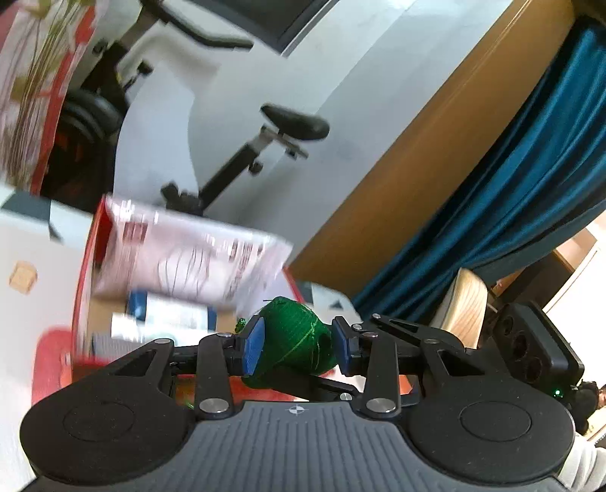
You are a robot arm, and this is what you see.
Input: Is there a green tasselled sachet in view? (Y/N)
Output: Y.
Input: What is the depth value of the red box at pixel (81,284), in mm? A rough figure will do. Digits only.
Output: 211
